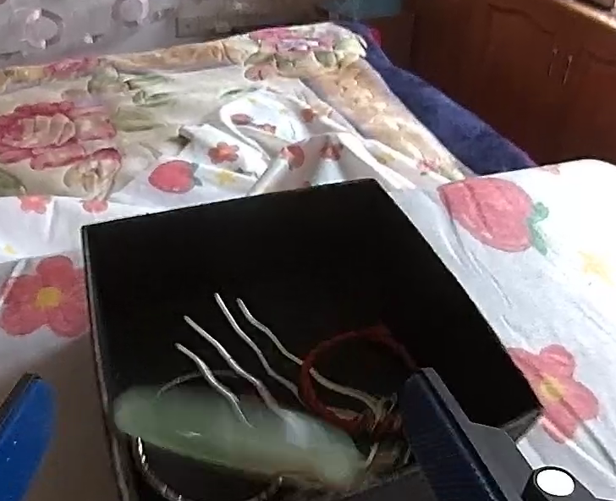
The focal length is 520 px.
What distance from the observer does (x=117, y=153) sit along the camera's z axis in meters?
0.820

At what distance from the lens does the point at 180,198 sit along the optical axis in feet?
2.387

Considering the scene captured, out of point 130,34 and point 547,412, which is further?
point 130,34

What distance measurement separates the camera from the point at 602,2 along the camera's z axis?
51.56 inches

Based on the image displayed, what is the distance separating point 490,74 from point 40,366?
1646 millimetres

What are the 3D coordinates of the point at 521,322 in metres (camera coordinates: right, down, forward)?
(0.113, 0.038, 0.256)

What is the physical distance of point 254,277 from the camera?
0.735 ft

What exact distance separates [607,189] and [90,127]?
2.761 ft

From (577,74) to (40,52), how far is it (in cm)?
180.0

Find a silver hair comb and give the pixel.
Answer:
(239, 361)

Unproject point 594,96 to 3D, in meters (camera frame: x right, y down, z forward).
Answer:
(0.804, -0.411, 1.237)

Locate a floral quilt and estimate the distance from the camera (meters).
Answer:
(28,129), 0.858 meters

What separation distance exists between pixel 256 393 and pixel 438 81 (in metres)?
1.768

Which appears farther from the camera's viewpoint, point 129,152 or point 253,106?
point 253,106

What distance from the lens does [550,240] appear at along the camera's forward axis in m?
0.312

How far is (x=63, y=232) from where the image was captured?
1.914ft

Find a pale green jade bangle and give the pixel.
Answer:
(230, 431)

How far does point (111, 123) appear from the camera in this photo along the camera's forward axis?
904 mm

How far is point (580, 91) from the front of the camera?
127.4 cm

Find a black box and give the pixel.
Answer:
(297,257)

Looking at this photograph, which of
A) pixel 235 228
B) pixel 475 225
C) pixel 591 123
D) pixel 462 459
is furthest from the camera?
pixel 591 123
